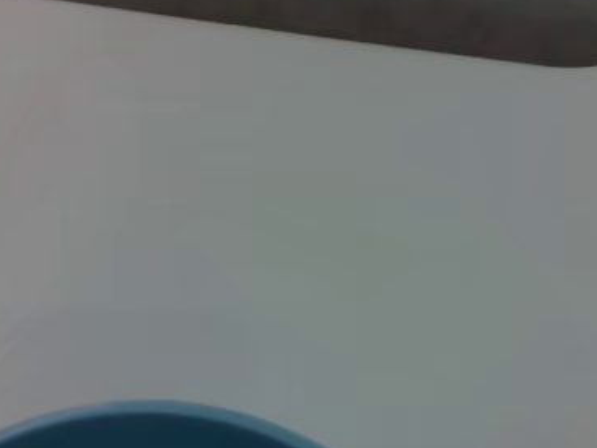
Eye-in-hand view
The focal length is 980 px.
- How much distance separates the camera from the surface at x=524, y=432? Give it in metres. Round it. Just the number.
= 0.33
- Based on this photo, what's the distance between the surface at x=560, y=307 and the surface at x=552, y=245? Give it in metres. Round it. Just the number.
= 0.03
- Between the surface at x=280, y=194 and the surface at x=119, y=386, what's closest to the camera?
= surface at x=119, y=386
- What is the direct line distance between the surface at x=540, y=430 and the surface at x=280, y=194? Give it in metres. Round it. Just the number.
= 0.15
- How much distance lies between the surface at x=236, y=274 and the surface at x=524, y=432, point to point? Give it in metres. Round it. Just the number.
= 0.12
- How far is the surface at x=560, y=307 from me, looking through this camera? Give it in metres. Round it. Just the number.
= 0.37
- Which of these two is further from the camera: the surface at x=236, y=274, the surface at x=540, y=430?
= surface at x=236, y=274
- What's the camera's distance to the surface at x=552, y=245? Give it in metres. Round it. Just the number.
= 0.39
